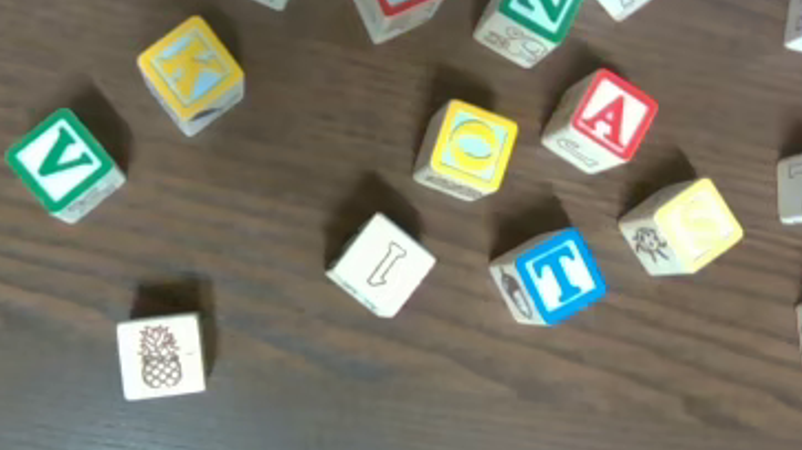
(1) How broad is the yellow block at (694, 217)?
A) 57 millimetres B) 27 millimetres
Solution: B
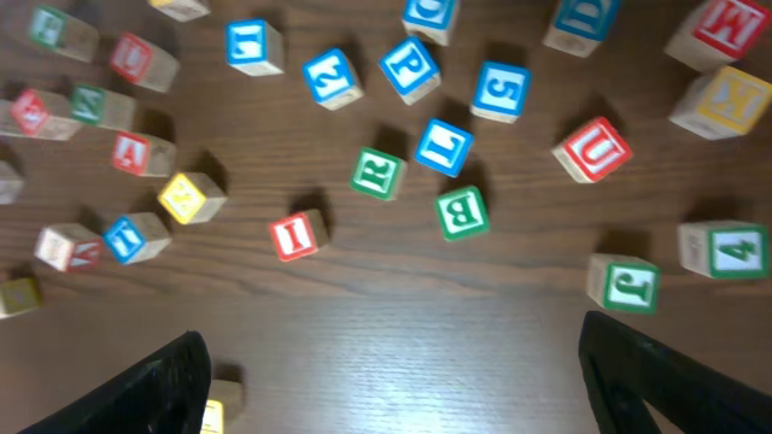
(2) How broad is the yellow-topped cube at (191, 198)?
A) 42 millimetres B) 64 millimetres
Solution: A
